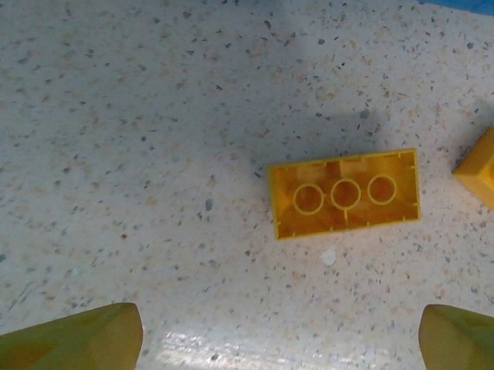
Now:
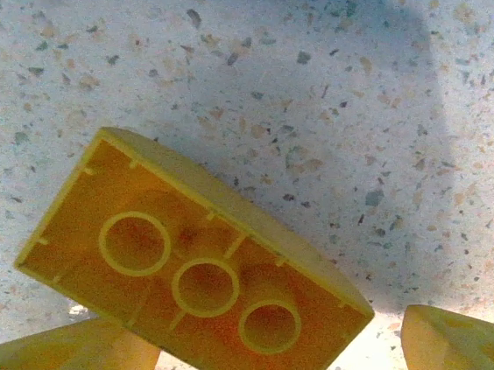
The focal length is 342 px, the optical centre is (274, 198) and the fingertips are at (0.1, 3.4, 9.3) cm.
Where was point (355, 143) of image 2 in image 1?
[351, 84]
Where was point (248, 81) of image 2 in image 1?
[295, 53]
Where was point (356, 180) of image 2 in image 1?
[353, 104]
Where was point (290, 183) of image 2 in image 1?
[319, 106]
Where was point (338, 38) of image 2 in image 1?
[337, 31]
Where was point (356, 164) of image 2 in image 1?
[353, 96]
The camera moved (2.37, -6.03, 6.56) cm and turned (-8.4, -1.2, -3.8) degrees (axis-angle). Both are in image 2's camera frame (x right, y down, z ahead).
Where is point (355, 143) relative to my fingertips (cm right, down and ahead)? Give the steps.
In image 1: (351, 84)
Lens distortion: small
With the camera's turn undone = (351, 84) rotated by (8.4, 1.2, 3.8) degrees = (373, 30)
Parallax in y = 30 - 143 = -113 px
Pixels from centre = 30 - 198 = -168 px
Depth = (focal length * move down - pixels from centre * move ahead) / parallax = (342 * (-6.03) - (-168) * 6.56) / (-113) = (-2062.26 - (-1102.08)) / (-113) = -960.18 / (-113) = 8.5 cm
Right of the camera = (x - centre x) * depth / focal length = (355 - 274) * 8.5 / 342 = 2.0 cm
Down from the camera = (y - centre y) * depth / focal length = (143 - 198) * 8.5 / 342 = -1.4 cm
From the fingertips = (right, down, depth) - fingertips = (2.0, -1.4, 8.5) - (0.1, 3.4, 9.3) = (1.9, -4.8, -0.8) cm
Between the fingers? no
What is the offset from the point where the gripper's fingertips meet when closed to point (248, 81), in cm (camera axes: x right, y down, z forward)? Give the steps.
In image 1: (295, 53)
Lens distortion: small
With the camera's turn undone = (295, 53) rotated by (8.4, 1.2, 3.8) degrees = (316, -9)
Parallax in y = -9 - 81 = -90 px
Pixels from centre = -9 - 198 = -207 px
Depth = (focal length * move down - pixels from centre * move ahead) / parallax = (342 * (-6.03) - (-207) * 6.56) / (-90) = (-2062.26 - (-1357.92)) / (-90) = -704.34 / (-90) = 7.8 cm
Right of the camera = (x - centre x) * depth / focal length = (248 - 274) * 7.8 / 342 = -0.6 cm
Down from the camera = (y - centre y) * depth / focal length = (81 - 198) * 7.8 / 342 = -2.7 cm
From the fingertips = (right, down, depth) - fingertips = (-0.6, -2.7, 7.8) - (0.1, 3.4, 9.3) = (-0.7, -6.1, -1.5) cm
Between the fingers? no
